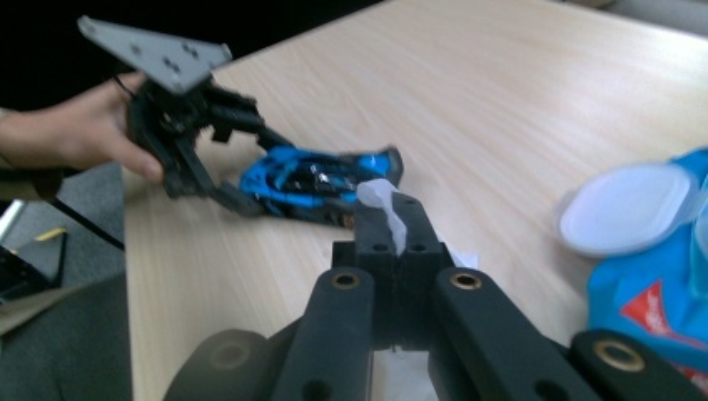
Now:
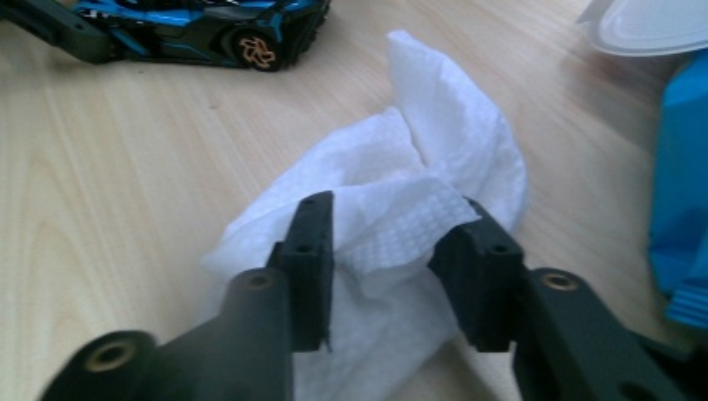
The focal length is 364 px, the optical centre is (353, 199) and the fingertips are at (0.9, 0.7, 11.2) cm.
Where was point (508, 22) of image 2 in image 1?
[510, 202]
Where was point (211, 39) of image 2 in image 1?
[325, 212]
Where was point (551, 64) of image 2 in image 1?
[537, 236]
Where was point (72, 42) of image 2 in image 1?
[243, 209]
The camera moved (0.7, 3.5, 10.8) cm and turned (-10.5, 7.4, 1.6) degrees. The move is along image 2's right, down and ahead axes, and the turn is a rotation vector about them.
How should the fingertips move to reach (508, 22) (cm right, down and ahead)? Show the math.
Same point in image 1: (510, 202)
Lens distortion: small
Corrected for the turn = (510, 202) rotated by (10.5, -7.4, -1.6) degrees = (458, 132)
Disparity in y = 132 - 22 = 110 px
Pixels from centre = 132 - 199 = -67 px
Depth = (focal length · move down - pixels from centre · move ahead) / disparity = (364 · 3.5 - (-67) · 10.8) / 110 = (1274 - (-723.6)) / 110 = 1997.6 / 110 = 18.2 cm
Right of the camera = (x - centre x) · depth / focal length = (508 - 353) · 18.2 / 364 = 7.8 cm
Down from the camera = (y - centre y) · depth / focal length = (22 - 199) · 18.2 / 364 = -8.8 cm
Offset = (right, down, depth) - fingertips = (7.8, -8.8, 18.2) - (0.9, 0.7, 11.2) = (6.9, -9.5, 7.0) cm
Is that point where the fingertips would close? no
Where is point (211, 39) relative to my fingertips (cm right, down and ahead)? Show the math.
Same point in image 1: (325, 212)
Lens distortion: small
Corrected for the turn = (325, 212) rotated by (10.5, -7.4, -1.6) degrees = (276, 146)
Disparity in y = 146 - 39 = 107 px
Pixels from centre = 146 - 199 = -53 px
Depth = (focal length · move down - pixels from centre · move ahead) / disparity = (364 · 3.5 - (-53) · 10.8) / 107 = (1274 - (-572.4)) / 107 = 1846.4 / 107 = 17.3 cm
Right of the camera ≈ -6.8 cm
Down from the camera ≈ -7.7 cm
Offset = (right, down, depth) - fingertips = (-6.8, -7.7, 17.3) - (0.9, 0.7, 11.2) = (-7.7, -8.4, 6.1) cm
Is that point where the fingertips would close? no
